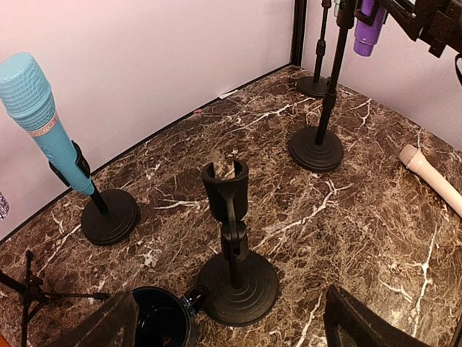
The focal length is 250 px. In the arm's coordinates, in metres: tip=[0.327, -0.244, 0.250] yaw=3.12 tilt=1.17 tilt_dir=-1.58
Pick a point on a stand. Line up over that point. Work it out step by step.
Stand: pixel (241, 280)
Going straight down, the gripper lands at: (237, 344)
Error right in the image ~ 0.006 m
Error up in the image ~ 0.077 m
Image right, in the arm's axes = (cos(yaw), sin(yaw)) = (cos(3.12), sin(3.12)) = (-1.000, 0.022)
Image up, in the arm's axes = (-sin(yaw), cos(yaw)) = (-0.022, -1.000)
Move = error right * image right + error up * image up = 0.006 * (-1.000, 0.022) + 0.077 * (-0.022, -1.000) = (-0.008, -0.077) m
New position = tip + move = (0.327, -0.244) + (-0.008, -0.077) = (0.319, -0.321) m
Distance to move = sqrt((-0.008)**2 + (-0.077)**2) = 0.077 m
Lined up already (within 0.02 m)? 0.077 >= 0.02, so no
